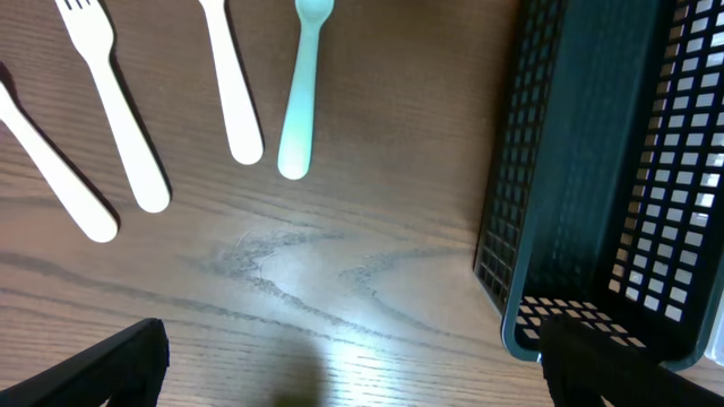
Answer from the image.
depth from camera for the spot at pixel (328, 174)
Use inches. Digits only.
10.6
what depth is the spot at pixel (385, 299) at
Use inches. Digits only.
11.3
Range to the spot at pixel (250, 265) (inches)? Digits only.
10.8
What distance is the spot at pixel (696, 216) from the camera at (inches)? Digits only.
8.8
